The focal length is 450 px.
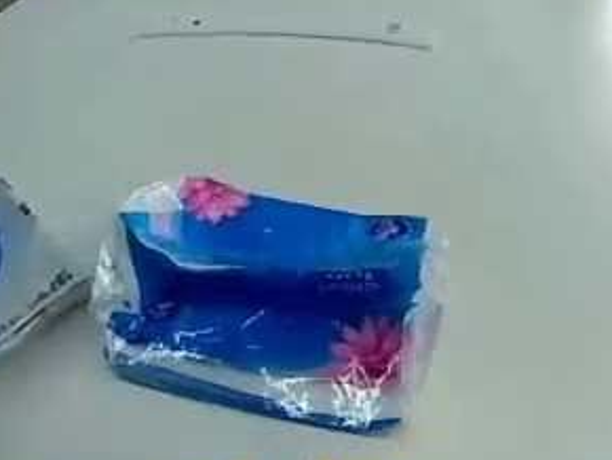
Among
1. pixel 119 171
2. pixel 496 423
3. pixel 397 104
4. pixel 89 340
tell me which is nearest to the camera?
pixel 496 423

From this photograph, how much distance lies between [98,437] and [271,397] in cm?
7.3

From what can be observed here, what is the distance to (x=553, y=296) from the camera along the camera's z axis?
190 mm

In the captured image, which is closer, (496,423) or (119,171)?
(496,423)

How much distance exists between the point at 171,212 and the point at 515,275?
168mm

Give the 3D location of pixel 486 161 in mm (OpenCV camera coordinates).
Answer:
(111, -43, 256)

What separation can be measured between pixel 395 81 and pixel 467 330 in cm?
20.7

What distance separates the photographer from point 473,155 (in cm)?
26.0

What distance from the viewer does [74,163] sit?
268 millimetres

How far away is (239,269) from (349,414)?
0.07m

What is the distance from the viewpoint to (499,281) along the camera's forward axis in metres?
0.20

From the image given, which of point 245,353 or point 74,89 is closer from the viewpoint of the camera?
point 245,353

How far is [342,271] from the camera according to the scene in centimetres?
16.4

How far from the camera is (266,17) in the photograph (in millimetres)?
415

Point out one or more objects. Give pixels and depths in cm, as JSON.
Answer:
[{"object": "blue tissue pack", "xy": [275, 304], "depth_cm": 17.4}]

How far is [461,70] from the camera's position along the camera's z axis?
0.34 meters

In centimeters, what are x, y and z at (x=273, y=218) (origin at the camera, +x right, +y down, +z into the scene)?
(-1.6, -0.6, 22.2)

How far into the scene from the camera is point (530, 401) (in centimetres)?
15.7
